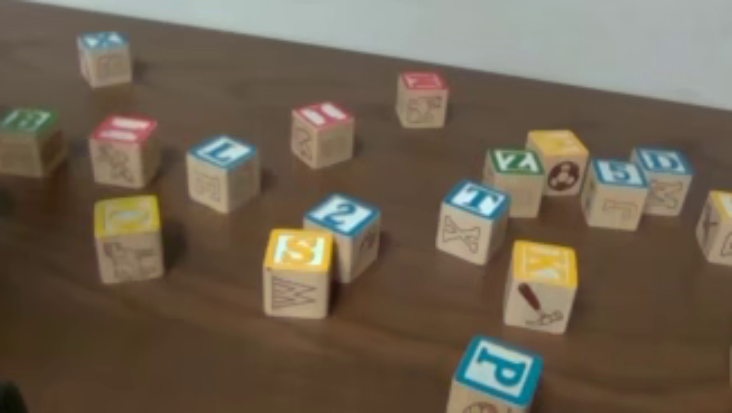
Q1. distance from camera to the spot at pixel (315,147)?
A1. 456 mm

Q2. distance camera the spot at pixel (719,153)
A2. 518 mm

Q3. Depth of the spot at pixel (212,102) from the viewer?
A3. 533 mm

